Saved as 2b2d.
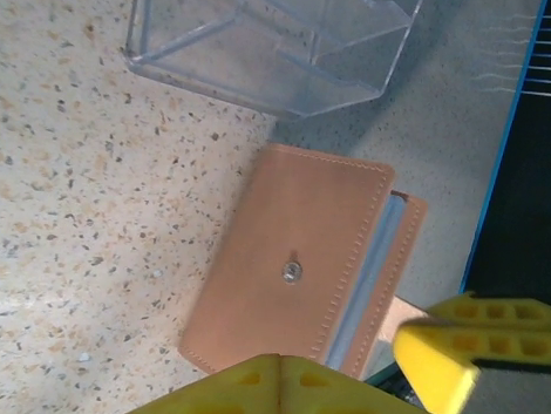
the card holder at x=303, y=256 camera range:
0.191 m
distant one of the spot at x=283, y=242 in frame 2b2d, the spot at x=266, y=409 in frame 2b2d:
The spot at x=283, y=242 in frame 2b2d
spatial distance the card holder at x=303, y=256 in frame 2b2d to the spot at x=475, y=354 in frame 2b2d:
0.075 m
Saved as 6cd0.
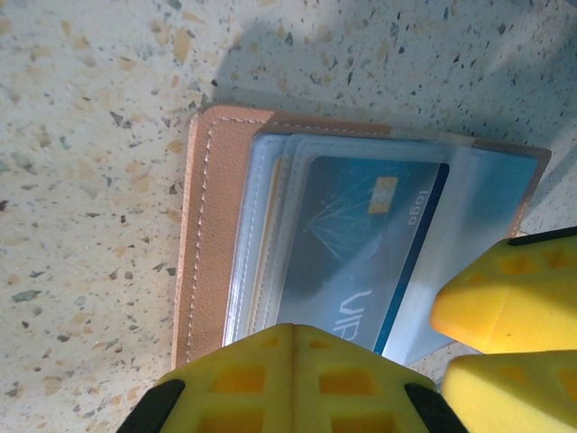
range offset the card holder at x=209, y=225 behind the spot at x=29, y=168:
0.020 m
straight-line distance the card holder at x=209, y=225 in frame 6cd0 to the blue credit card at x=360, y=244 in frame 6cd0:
0.045 m
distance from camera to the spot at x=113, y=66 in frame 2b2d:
0.151 m
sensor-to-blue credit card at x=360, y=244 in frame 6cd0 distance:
0.103 m
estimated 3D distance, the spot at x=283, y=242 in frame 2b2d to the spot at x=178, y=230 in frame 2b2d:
0.045 m
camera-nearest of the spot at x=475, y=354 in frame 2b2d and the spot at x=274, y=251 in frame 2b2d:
The spot at x=475, y=354 in frame 2b2d
